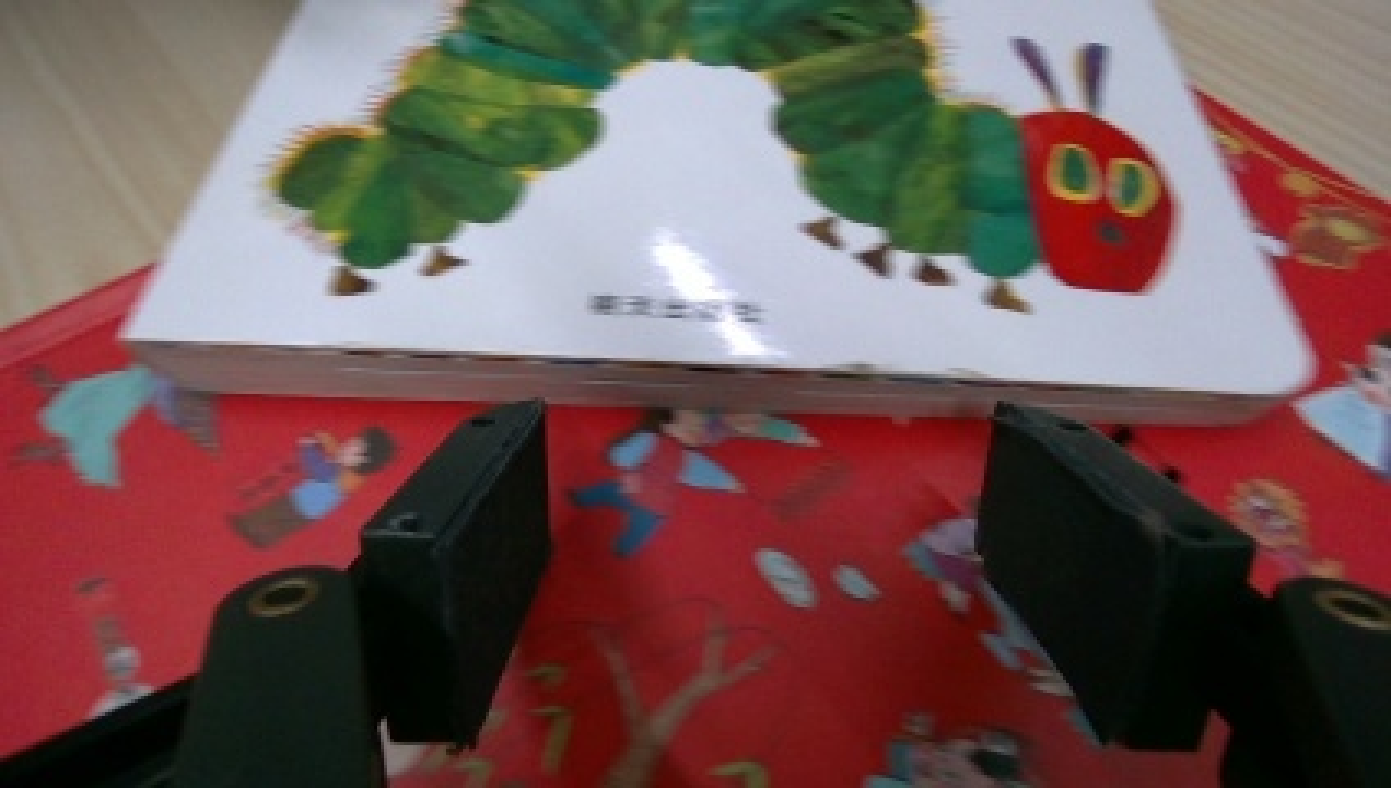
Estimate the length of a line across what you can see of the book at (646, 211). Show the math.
Actual size ~ 17.8 cm
Edge pixels: (191, 211), (1245, 211)
Size in the image = 1245 - 191 = 1054 px
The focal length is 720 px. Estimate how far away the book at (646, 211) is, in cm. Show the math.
Distance = focal length * actual size / size in the image = 720 * 17.8 / 1054 = 12.2 cm
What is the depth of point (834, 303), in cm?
11.0
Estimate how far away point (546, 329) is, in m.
0.107
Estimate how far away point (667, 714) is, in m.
0.094
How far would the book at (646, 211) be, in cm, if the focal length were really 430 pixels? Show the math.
Distance = focal length * actual size / size in the image = 430 * 17.8 / 1054 = 7.3 cm
